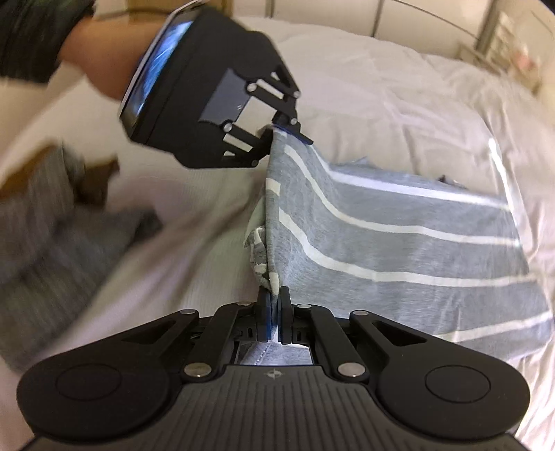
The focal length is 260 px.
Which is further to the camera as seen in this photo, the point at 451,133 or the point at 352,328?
the point at 451,133

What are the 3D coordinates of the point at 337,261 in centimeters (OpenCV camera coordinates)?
(6.9, 2.7, 26.6)

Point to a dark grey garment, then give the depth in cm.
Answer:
[52,222], 20.4 cm

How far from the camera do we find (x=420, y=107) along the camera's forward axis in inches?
18.84

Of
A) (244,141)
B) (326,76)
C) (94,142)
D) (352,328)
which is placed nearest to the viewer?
(352,328)

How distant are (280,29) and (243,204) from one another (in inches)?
32.73

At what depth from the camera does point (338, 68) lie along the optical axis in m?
0.552

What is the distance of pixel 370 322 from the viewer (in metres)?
0.082

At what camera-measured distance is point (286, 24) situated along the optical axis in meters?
0.766

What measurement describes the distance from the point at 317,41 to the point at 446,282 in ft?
2.672

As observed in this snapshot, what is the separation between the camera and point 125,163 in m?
0.334

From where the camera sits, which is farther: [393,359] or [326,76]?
[326,76]

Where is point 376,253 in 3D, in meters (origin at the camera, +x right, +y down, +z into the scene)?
(0.117, 0.020, 0.274)

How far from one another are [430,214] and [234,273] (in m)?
0.275

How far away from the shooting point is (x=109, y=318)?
219 mm

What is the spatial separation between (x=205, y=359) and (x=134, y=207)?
0.266 meters

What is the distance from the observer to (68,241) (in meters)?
0.208

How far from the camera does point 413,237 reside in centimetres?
28.8
